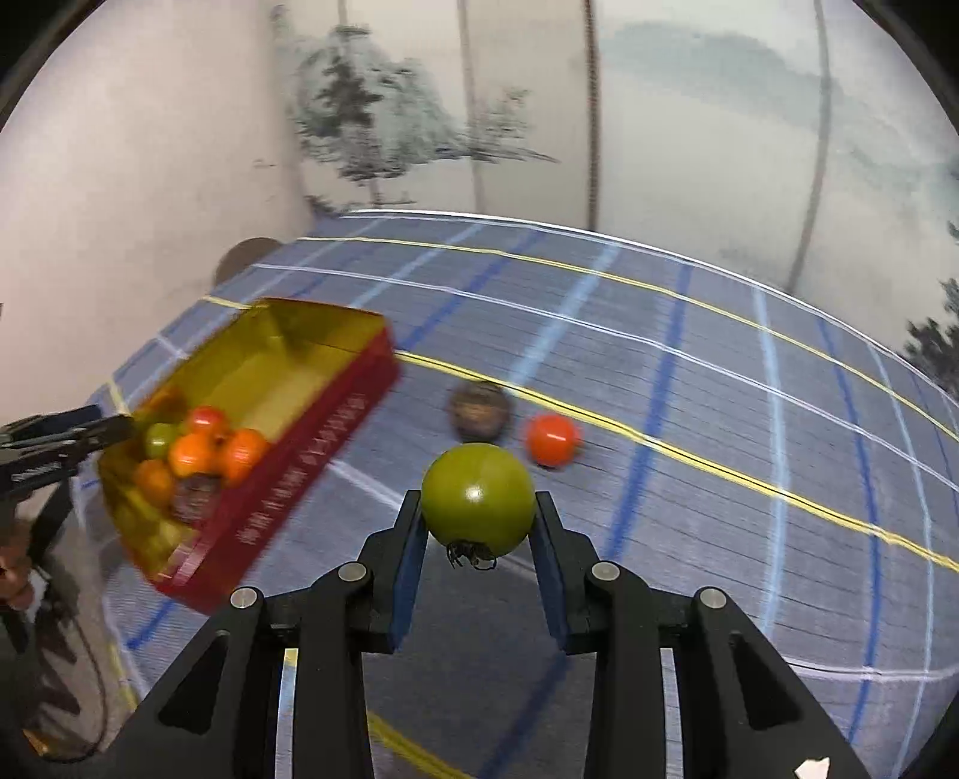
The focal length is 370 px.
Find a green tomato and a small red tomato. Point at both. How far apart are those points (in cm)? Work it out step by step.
Green tomato: at (478, 496), depth ~ 9.8 cm
Small red tomato: at (204, 417), depth ~ 23.2 cm
Offset across the image ~ 21.4 cm
Depth offset = 23.2 - 9.8 = 13.4 cm
Distance = sqrt(offset across the image**2 + depth offset**2) = sqrt(21.4**2 + 13.4**2) = 25.2 cm
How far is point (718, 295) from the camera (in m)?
0.35
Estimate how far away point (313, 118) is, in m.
1.11
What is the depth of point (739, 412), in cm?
22.6
